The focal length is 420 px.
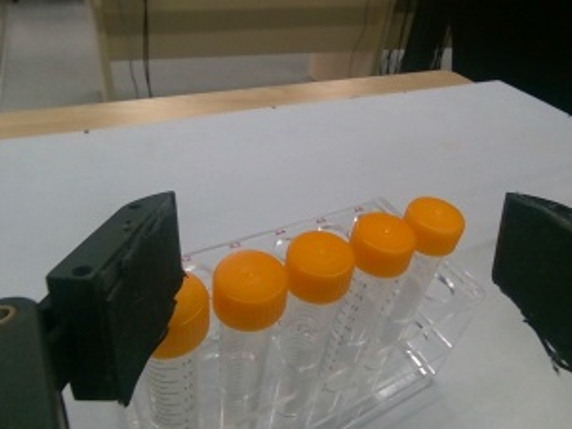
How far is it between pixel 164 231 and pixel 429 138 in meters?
0.429

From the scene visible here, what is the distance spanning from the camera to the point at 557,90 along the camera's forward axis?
3.746ft

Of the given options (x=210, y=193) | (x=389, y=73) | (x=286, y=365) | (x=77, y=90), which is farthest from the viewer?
(x=77, y=90)

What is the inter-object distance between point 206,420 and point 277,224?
19.0cm

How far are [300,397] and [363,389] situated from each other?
0.167 ft

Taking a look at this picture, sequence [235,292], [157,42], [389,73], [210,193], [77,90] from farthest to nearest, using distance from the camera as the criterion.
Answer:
[77,90] > [389,73] > [157,42] > [210,193] > [235,292]

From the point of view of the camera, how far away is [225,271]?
0.373 ft

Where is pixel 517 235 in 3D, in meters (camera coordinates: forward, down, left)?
(0.089, 0.005, -0.051)

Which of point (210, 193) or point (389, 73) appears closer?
point (210, 193)

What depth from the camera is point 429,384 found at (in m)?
0.227

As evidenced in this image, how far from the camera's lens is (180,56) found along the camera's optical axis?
153.6cm

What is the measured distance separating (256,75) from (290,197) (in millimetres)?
2156

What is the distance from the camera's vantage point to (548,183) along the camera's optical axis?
0.409 m

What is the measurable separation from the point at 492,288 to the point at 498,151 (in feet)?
0.735

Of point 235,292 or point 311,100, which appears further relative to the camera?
point 311,100

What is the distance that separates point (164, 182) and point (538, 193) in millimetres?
348

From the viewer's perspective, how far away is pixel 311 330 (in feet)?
0.444

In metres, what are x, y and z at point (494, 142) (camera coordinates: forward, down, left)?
(0.472, -0.084, -0.242)

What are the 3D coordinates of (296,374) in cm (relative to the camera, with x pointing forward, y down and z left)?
(15.1, 5.8, -0.4)

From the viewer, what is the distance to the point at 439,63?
5.099 feet

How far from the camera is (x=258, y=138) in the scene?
0.420 meters

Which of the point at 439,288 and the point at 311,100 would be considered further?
the point at 311,100

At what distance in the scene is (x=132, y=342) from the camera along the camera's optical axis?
72 mm
